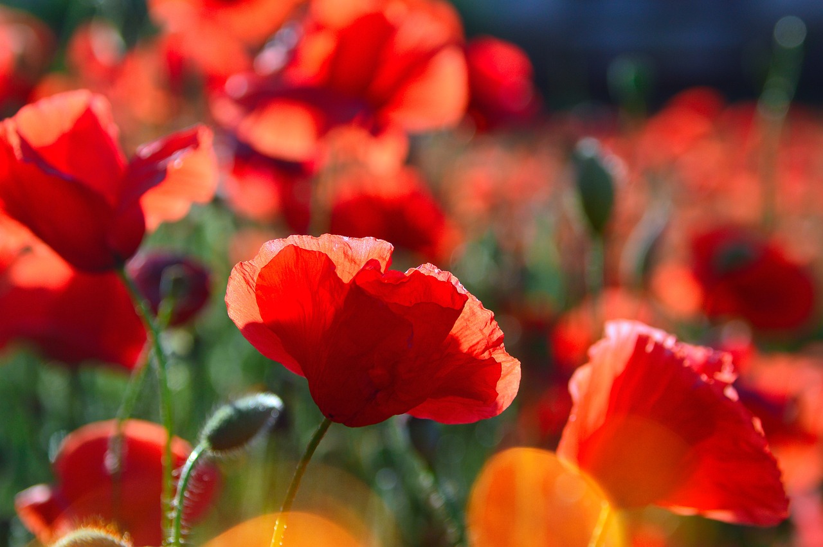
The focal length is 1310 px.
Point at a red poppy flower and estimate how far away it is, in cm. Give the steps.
Position in the image: (373, 331)
Opposite edges: (233, 274), (514, 390)
Apparent size = sqrt((514 - 233)^2 + (390 - 274)^2) = 304 px
Actual size ≈ 5.7 cm
Distance from the camera = focal length * actual size / apparent size = 1310 * 5.7 / 304 = 24.6 cm
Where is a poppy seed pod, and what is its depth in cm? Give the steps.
Position in the image: (240, 422)
Opposite edges: (200, 443), (279, 399)
Apparent size = sqrt((279 - 200)^2 + (443 - 399)^2) = 90 px
Actual size ≈ 1.8 cm
Distance from the camera = focal length * actual size / apparent size = 1310 * 1.8 / 90 = 26.2 cm
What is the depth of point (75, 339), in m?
0.373
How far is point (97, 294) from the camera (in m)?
0.379
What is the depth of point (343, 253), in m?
0.244
